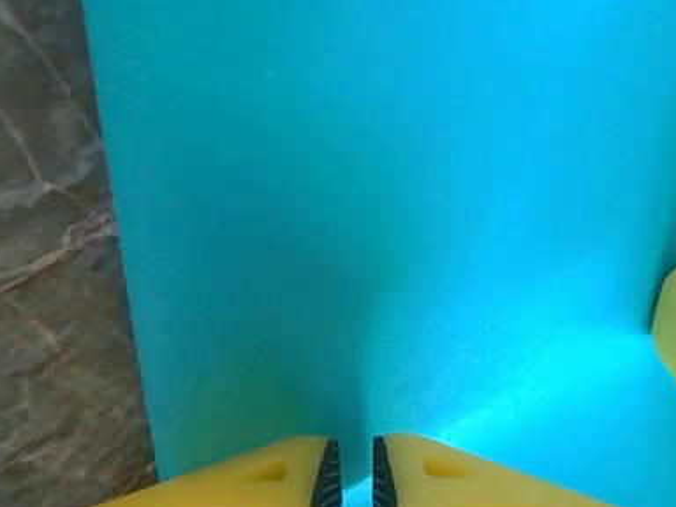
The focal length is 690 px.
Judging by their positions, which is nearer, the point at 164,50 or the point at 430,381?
the point at 164,50

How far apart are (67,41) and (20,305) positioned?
27 millimetres

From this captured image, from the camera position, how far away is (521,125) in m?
0.089

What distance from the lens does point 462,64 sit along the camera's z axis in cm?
8.1

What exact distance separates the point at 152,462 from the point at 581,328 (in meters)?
0.067

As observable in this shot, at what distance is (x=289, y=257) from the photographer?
8.0cm

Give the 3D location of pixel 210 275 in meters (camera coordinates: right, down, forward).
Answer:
(-0.014, 0.002, 0.077)

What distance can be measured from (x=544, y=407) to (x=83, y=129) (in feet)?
0.268

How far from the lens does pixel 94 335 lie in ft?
0.244

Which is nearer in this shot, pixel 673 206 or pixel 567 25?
pixel 567 25

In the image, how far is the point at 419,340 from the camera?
9.4 cm

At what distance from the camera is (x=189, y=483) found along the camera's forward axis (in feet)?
0.251

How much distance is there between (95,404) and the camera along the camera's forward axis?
7.7 centimetres

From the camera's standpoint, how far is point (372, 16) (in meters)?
0.074

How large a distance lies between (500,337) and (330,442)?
3.0 cm

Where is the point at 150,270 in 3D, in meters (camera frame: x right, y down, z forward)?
(-0.020, 0.002, 0.074)

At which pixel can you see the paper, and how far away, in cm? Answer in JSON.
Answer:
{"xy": [405, 50], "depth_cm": 7.7}

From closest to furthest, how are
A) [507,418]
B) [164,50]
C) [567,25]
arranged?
1. [164,50]
2. [567,25]
3. [507,418]
